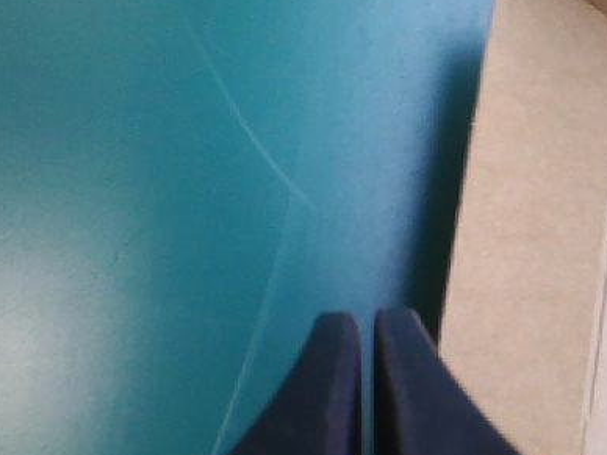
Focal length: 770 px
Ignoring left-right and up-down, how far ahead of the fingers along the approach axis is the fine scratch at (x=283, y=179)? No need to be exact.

0.20 m.

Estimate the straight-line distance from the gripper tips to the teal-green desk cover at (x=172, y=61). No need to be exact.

0.24 m.

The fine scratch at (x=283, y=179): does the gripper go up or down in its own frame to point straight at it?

Down.

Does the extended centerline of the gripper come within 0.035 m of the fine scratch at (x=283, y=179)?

No.

